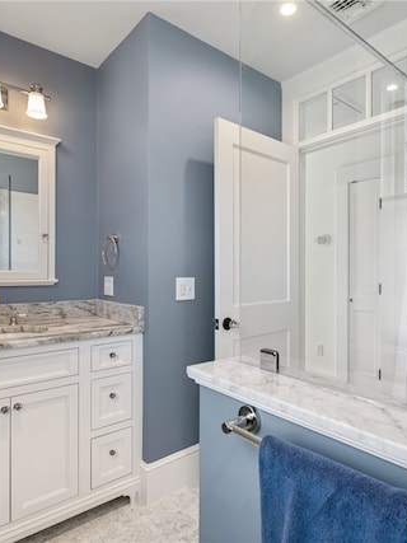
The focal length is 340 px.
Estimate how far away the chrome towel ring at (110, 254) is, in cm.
221.4
